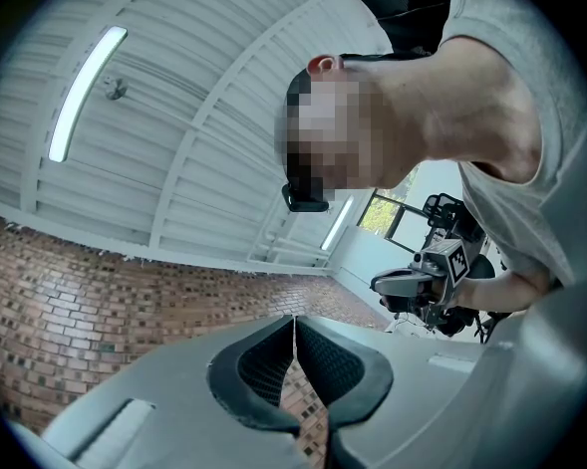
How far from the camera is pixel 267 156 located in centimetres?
196.8

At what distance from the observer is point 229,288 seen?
1463 millimetres

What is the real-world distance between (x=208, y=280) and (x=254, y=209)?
4.017ft

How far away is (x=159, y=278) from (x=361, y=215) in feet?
13.57

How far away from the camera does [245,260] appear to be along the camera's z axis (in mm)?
2040

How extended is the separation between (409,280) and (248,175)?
210.0 centimetres

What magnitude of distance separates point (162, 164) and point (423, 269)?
2.14 m

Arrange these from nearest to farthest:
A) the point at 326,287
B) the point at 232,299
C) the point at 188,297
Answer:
the point at 188,297 → the point at 232,299 → the point at 326,287

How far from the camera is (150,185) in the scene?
125.0 centimetres

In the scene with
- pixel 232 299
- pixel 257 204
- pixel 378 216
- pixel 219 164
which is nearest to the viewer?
pixel 232 299

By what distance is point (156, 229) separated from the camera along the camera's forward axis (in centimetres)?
133.3

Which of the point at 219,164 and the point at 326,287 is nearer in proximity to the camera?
the point at 219,164

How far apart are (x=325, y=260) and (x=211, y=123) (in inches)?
135.90

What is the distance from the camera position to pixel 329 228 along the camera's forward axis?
136.04 inches

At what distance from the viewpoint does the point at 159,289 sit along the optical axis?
0.93 meters

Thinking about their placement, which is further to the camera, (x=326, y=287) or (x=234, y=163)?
(x=326, y=287)

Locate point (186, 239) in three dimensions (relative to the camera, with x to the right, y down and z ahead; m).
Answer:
(-1.422, 0.068, 1.752)

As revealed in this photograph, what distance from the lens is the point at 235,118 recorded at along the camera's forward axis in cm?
147.8

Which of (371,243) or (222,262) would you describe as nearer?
(222,262)

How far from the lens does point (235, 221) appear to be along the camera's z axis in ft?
6.93

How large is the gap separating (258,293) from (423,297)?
166.3 cm

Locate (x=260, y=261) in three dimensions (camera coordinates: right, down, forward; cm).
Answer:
(-49.3, 40.6, 220.7)

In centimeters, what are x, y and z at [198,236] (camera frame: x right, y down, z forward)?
(-129.2, 2.8, 184.7)
